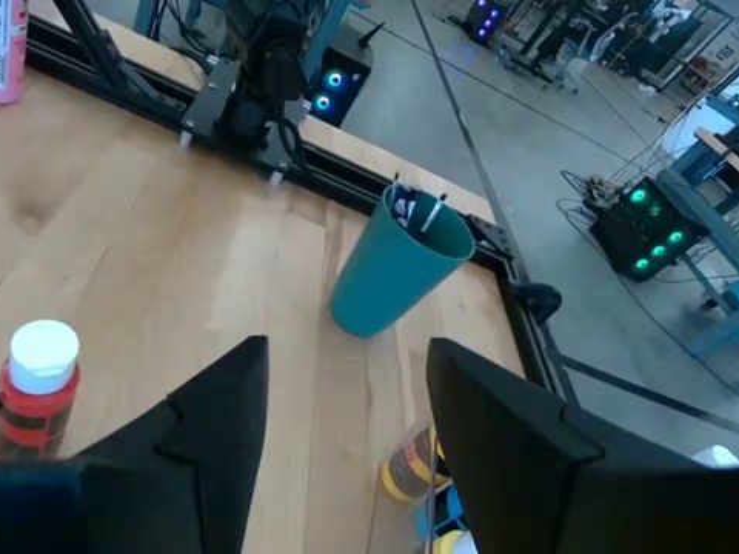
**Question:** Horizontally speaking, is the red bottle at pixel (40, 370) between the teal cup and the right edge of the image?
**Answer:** No.

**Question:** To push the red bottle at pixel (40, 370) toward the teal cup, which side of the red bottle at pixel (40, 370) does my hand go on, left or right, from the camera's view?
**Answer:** Left.

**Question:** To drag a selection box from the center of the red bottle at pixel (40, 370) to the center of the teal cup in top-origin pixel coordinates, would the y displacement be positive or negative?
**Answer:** Negative.

